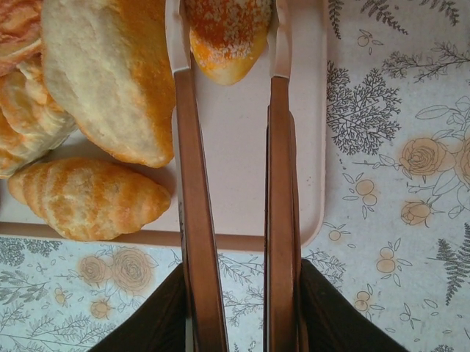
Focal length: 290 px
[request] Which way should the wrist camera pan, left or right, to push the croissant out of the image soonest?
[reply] Right
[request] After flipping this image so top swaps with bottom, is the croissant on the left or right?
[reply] Left
